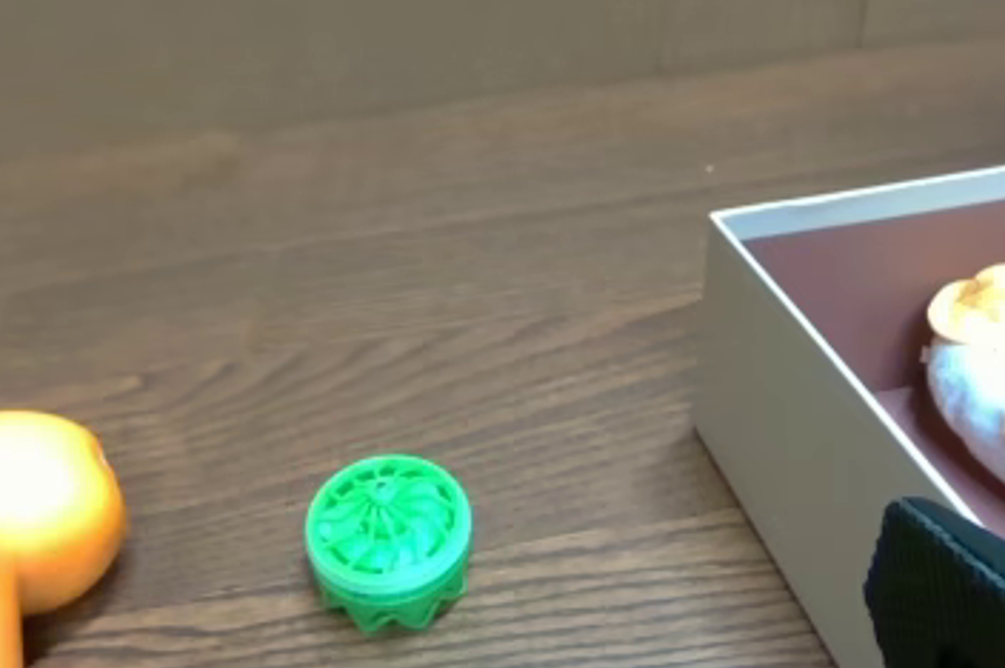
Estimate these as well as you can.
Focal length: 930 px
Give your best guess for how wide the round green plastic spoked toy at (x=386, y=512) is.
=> 4.9 centimeters.
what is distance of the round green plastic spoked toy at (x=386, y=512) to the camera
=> 28.7 centimeters.
